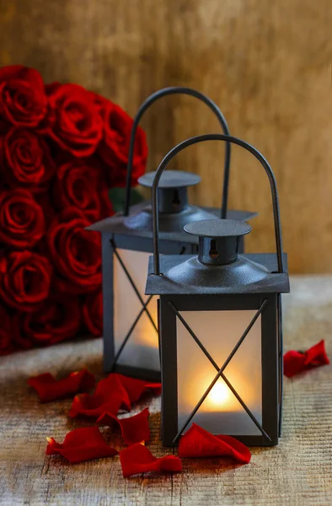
Operator: In this image, is the black metal lantern at (219, 326) narrower than 6 in? True or false?
Robot: true
Operator: From this photo, how wide is the lantern arched handle at (228, 140)? Roughly is fine.
Robot: approximately 3 in
Operator: Find the bigger object: the black metal lantern at (219, 326) or the lantern cross brace at (220, 368).
Robot: the black metal lantern
Operator: Can u tell how long the lantern roof at (167, 221) is
Roughly is fine.
Robot: approximately 5 in
Operator: Report the depth value at the lantern cross brace at (220, 368). Roughly is fine.
Robot: approximately 29 in
Operator: Say how far the black metal lantern at (219, 326) is from the lantern roof at (167, 221). Roughly is fine.
Robot: approximately 5 in
